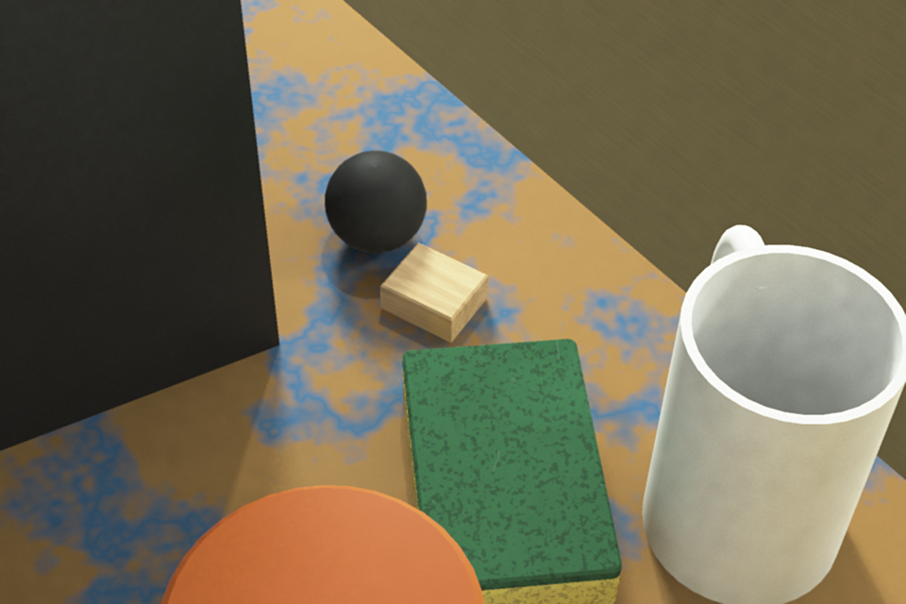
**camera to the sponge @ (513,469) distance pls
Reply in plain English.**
About 50.8 cm from the camera.

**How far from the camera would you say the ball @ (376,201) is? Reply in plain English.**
Its depth is about 57.5 cm.

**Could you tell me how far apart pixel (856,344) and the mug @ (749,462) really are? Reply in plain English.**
Close to 6.2 cm.

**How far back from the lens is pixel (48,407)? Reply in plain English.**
Roughly 53.6 cm from the viewpoint.

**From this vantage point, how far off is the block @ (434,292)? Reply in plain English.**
I'd say 57.2 cm.

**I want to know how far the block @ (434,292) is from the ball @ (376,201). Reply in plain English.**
Straight line: 4.1 cm.

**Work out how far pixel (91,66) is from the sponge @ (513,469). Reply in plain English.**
Around 18.8 cm, point to point.

